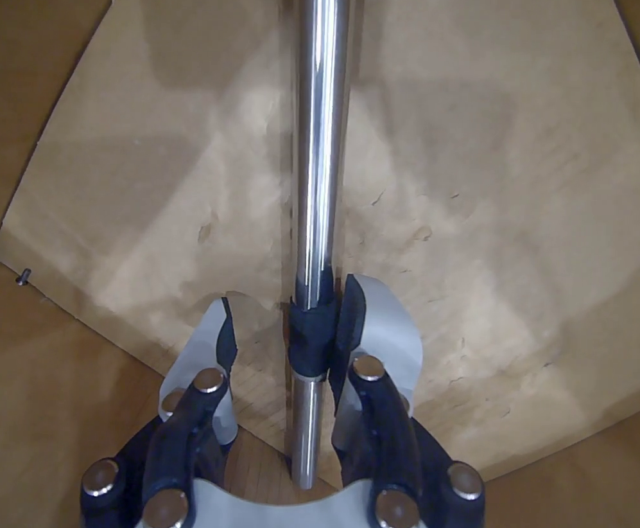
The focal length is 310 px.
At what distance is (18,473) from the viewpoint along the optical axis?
0.326 feet

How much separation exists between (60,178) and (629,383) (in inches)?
12.04

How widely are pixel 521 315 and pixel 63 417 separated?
0.22 metres

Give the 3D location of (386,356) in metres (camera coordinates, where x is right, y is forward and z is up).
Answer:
(0.019, 0.090, -0.028)

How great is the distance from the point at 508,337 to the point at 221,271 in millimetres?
145

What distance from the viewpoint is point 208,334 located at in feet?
0.34

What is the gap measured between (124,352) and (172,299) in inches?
1.99

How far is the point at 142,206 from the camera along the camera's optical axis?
13.1cm

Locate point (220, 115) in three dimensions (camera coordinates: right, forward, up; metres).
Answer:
(-0.038, 0.117, 0.055)

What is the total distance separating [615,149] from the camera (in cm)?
12.1

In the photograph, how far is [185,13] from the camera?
4.07 inches

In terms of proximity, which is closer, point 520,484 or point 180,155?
point 180,155

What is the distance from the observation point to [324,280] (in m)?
0.13

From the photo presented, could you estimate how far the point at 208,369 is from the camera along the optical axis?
85 mm

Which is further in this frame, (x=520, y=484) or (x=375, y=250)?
(x=520, y=484)

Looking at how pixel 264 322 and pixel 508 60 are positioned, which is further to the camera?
pixel 264 322

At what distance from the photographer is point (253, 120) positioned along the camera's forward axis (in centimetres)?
11.8

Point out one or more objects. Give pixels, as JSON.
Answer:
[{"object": "black band", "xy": [311, 334]}]
